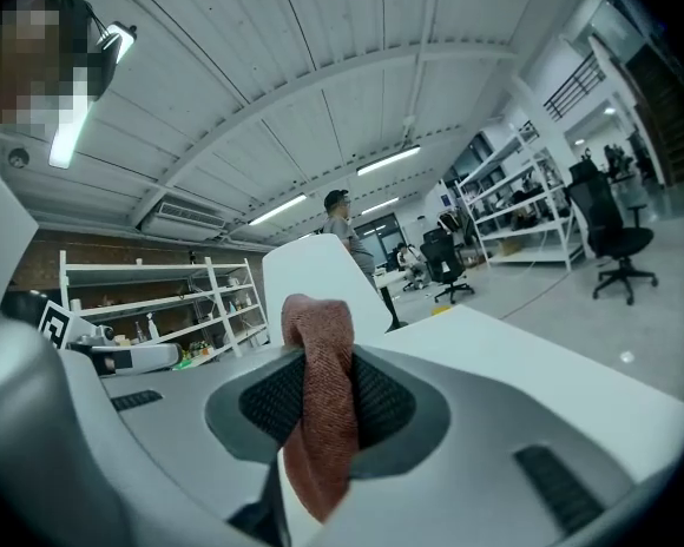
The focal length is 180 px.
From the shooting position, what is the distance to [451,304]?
254.6 cm

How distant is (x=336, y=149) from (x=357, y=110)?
30.68 inches

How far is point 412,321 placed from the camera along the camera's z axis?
2.664m

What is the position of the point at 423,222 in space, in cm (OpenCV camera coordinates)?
(256.4, -155.5, 515.9)

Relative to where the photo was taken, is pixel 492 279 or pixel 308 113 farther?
pixel 492 279

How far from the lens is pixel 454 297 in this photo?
8.913 ft

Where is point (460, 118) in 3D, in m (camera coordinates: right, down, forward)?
(2.344, -2.879, 2.343)

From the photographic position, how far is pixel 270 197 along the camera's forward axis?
3233 millimetres

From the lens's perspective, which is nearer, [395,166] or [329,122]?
[329,122]

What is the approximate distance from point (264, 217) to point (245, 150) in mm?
1431

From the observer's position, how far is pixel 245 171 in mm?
2203

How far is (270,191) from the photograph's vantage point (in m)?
3.019

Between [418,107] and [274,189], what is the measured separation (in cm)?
284.9

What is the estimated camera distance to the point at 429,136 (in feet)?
9.041

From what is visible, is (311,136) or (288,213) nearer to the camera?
(311,136)

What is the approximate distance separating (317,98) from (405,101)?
4.272 ft

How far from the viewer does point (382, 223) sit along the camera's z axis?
5048 millimetres

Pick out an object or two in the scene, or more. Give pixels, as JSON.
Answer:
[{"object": "cloth", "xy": [323, 409]}, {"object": "shade", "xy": [309, 272]}]
